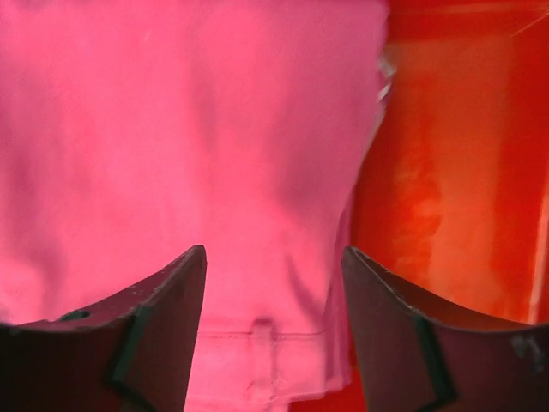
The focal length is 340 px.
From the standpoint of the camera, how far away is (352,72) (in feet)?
0.574

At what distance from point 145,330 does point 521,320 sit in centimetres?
26.2

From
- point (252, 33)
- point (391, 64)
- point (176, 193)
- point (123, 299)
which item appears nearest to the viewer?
point (123, 299)

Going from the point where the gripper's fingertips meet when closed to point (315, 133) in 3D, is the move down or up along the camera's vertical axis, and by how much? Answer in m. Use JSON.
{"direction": "up", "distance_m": 0.061}

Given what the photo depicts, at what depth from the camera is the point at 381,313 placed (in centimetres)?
9.5

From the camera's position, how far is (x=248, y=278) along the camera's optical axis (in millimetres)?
200

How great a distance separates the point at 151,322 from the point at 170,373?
24 mm

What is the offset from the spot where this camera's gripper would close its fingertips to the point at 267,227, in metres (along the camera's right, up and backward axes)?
(-0.004, 0.009, -0.043)

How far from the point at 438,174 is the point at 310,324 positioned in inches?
5.28

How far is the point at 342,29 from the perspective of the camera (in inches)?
6.62

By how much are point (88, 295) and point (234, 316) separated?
0.095 m

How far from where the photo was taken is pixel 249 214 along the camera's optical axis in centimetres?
19.2

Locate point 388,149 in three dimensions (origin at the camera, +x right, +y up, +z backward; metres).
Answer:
(0.075, 0.041, -0.229)

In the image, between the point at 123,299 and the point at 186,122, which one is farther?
the point at 186,122

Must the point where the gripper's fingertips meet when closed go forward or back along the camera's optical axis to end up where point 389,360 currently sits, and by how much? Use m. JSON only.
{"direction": "back", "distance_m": 0.060}

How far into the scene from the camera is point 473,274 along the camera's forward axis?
242mm

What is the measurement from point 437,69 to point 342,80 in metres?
0.086

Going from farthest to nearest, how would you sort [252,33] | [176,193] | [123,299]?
1. [176,193]
2. [252,33]
3. [123,299]

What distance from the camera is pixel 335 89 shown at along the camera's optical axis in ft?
0.580

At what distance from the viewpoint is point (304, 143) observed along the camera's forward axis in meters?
0.182

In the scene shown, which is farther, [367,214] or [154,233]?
[367,214]

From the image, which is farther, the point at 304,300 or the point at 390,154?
the point at 390,154

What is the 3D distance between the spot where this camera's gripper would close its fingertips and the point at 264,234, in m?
0.045

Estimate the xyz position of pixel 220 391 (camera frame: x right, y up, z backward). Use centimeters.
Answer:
(-3.5, -11.0, -20.2)

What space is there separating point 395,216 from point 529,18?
0.146m

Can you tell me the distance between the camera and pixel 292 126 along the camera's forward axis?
17.9cm

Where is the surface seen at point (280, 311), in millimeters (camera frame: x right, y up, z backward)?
(1, -61, -201)
